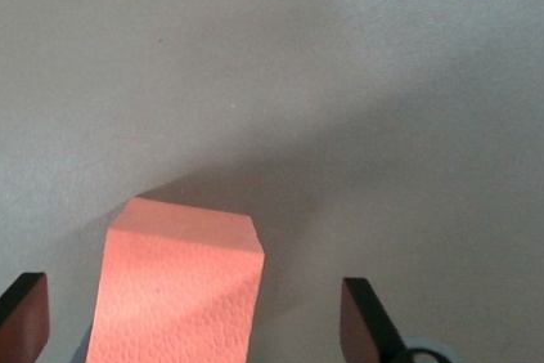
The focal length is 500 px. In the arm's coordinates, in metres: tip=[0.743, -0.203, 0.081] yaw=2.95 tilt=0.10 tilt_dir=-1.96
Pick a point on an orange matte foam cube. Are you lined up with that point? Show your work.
Orange matte foam cube: pixel (180, 264)
Spot straight below the gripper: (198, 281)
Gap right in the image ≈ -0.006 m
Gap up in the image ≈ 0.006 m
Image right, in the arm's axes = (cos(yaw), sin(yaw)) = (cos(2.95), sin(2.95)) = (-0.982, 0.190)
Image up, in the arm's axes = (-sin(yaw), cos(yaw)) = (-0.190, -0.982)
Move = gap right × image right + gap up × image up = -0.006 × (-0.982, 0.190) + 0.006 × (-0.190, -0.982) = (0.005, -0.007) m
New position = tip + move = (0.743, -0.203) + (0.005, -0.007) = (0.748, -0.210) m
Distance to move = √(0.005² + (-0.007)²) = 0.009 m
Lined up (within 0.02 m)? 0.009 < 0.02, so yes
